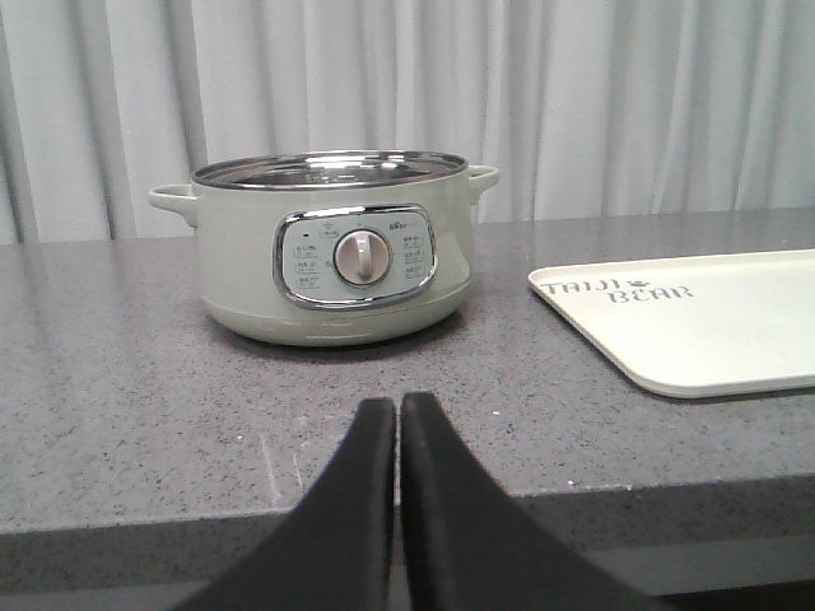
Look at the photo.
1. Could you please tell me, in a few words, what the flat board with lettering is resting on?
On the speckled countertop
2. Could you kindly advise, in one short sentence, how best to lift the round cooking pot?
Please make sure it is cool and unplugged, then lift it level by both side handles.
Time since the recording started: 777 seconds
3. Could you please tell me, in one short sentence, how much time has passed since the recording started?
It has been 777 seconds since the recording started.
4. From the tips of the fingers, how far forward along the approach axis is the pot at (334,274) in centimeters?
31.5
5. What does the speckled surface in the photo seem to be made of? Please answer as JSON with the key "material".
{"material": "granite or similar stone"}
